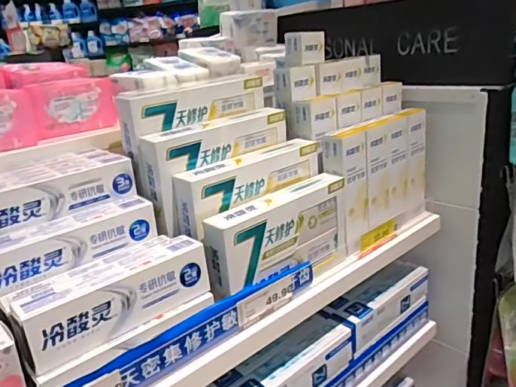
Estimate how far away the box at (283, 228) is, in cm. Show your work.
Opposite edges: (205, 254), (344, 215)
True size ≈ 19.1 cm
Size in the image = sqrt((344 - 205)^2 + (254 - 215)^2) = 144 px
Focal length ≈ 450 px
Depth = focal length * true size / size in the image = 450 * 19.1 / 144 = 59.7 cm
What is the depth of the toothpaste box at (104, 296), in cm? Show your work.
Opposite edges: (20, 334), (202, 243)
True size ≈ 21.3 cm
Size in the image = sqrt((202 - 20)^2 + (334 - 243)^2) = 203 px
Depth = focal length * true size / size in the image = 450 * 21.3 / 203 = 47.2 cm
